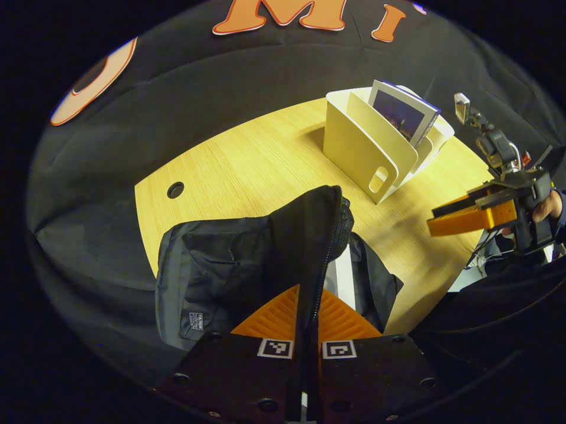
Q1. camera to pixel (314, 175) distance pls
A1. About 437 millimeters.

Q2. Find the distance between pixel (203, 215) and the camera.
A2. About 405 millimeters.

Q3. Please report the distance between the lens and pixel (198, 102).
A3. About 384 millimeters.

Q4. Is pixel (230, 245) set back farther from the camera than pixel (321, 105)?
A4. No.

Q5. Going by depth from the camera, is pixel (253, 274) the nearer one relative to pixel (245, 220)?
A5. Yes.

